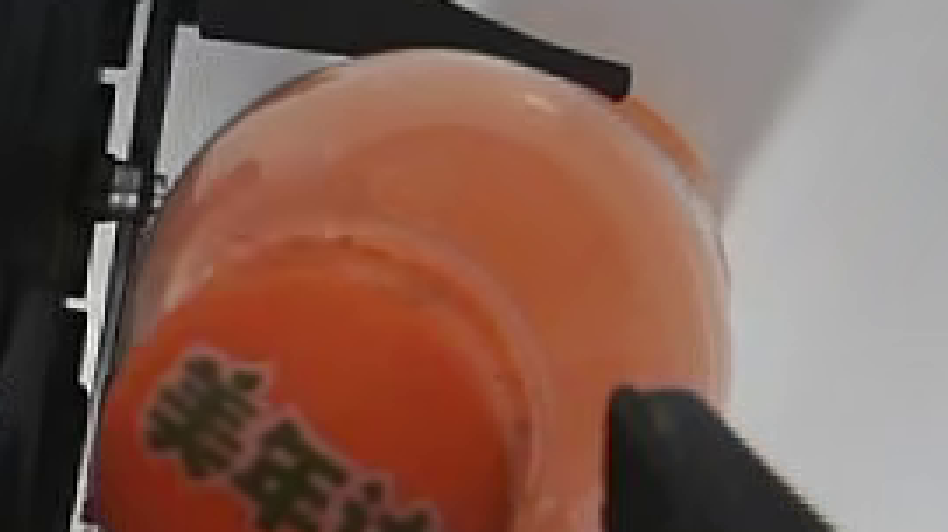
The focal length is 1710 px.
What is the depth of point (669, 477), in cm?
10.3
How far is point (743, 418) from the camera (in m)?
0.34
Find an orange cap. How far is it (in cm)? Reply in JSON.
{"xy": [313, 435], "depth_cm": 11.3}
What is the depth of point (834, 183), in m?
0.33
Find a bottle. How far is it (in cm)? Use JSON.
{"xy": [407, 278], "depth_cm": 11.7}
